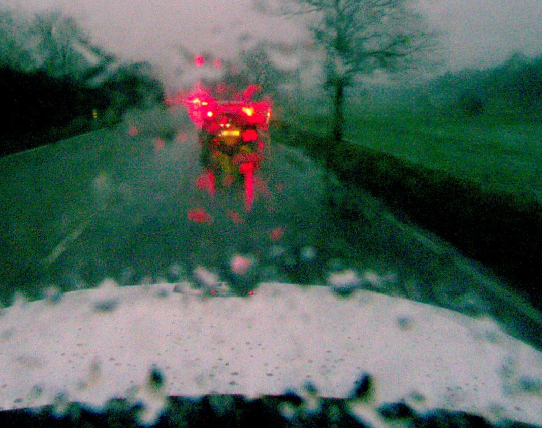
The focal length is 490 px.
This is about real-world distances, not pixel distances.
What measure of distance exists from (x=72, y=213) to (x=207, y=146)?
7413 millimetres

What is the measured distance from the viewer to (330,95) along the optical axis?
2674 cm

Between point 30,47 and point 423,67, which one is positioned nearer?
point 423,67

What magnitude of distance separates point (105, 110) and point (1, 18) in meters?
7.01

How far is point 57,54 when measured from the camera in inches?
1216

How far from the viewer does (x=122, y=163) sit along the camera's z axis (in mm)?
11097

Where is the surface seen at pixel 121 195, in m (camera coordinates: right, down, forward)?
(-2.35, -0.26, 7.64)

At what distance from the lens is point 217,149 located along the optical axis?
1371 cm

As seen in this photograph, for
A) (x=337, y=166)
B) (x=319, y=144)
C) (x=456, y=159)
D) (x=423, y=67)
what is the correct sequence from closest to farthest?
(x=337, y=166) → (x=319, y=144) → (x=423, y=67) → (x=456, y=159)

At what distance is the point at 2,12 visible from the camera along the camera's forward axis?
21.9 metres

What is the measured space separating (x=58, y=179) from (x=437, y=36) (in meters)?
21.1

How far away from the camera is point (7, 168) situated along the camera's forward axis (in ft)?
33.9

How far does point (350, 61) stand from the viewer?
2639cm

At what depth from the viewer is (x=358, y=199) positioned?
779 cm

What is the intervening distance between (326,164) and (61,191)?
585 cm

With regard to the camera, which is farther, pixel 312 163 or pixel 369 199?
pixel 312 163

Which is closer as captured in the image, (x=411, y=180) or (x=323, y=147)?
(x=411, y=180)

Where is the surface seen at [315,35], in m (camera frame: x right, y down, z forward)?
(2.54, -9.77, 26.72)

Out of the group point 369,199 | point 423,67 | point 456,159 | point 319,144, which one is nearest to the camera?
point 369,199

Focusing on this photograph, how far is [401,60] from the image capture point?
77.2 feet

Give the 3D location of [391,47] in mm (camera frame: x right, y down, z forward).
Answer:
(6025, -8115, 24343)

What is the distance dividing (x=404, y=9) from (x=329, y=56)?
5.22 m

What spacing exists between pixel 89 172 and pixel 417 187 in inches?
247
